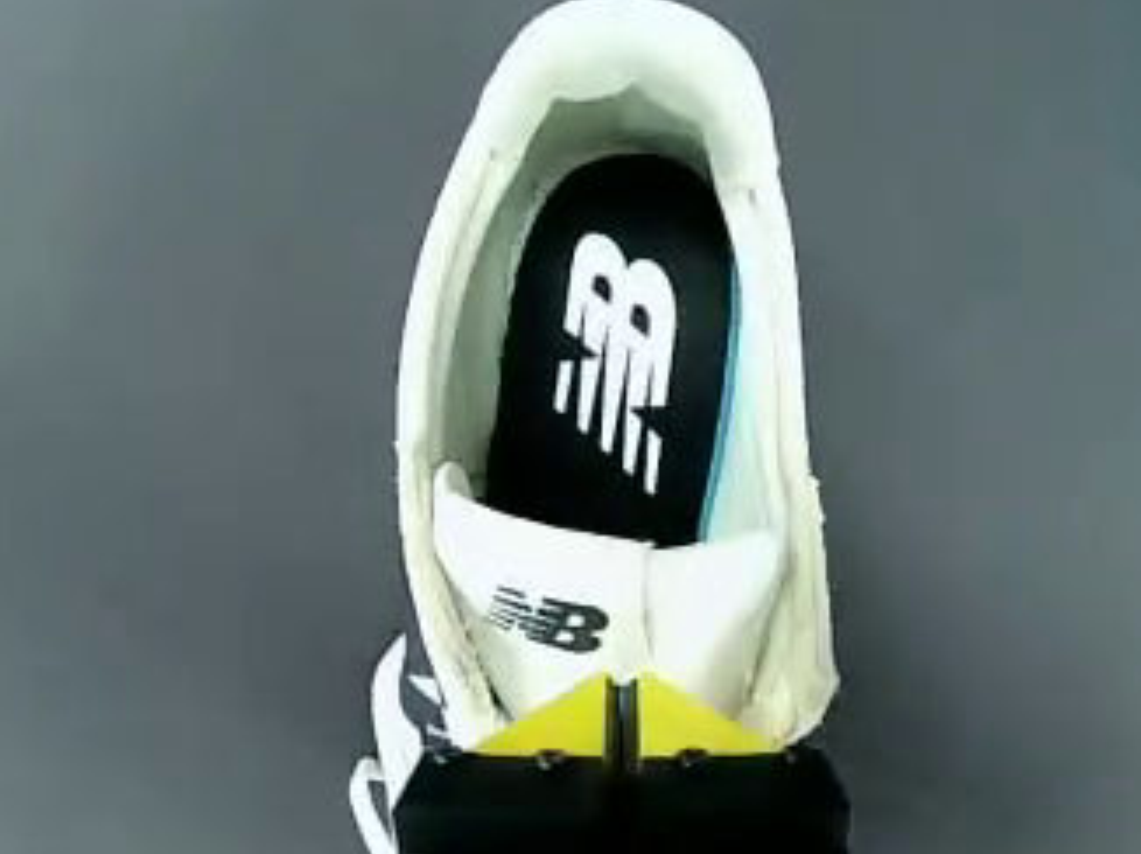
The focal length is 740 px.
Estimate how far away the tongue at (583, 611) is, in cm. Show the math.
Actual size ≈ 5.1 cm
Opposite edges: (453, 584), (757, 649)
Apparent size = sqrt((757 - 453)^2 + (649 - 584)^2) = 311 px
Distance = focal length * actual size / apparent size = 740 * 5.1 / 311 = 12.1 cm
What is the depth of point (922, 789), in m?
0.229
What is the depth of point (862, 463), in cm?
22.7
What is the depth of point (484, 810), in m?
0.074
